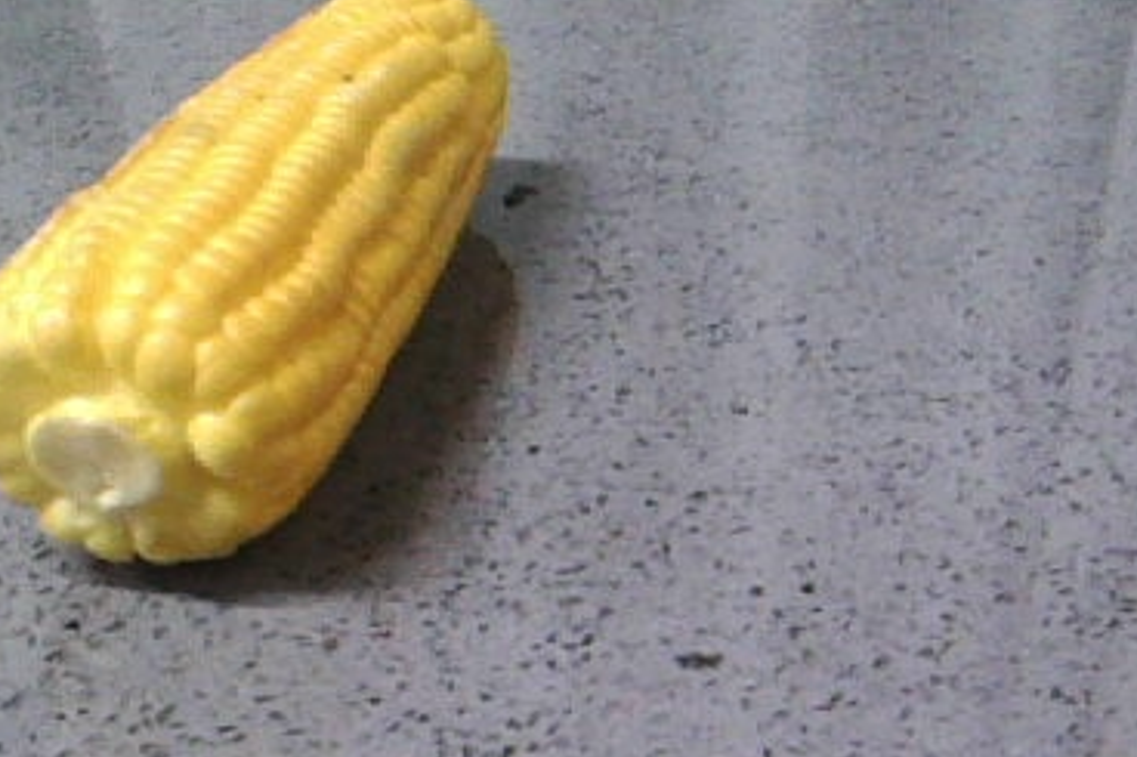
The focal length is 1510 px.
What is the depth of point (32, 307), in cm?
19.0
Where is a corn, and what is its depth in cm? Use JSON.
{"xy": [230, 267], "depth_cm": 19.9}
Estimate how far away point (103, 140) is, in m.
0.342
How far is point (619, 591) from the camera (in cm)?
21.7
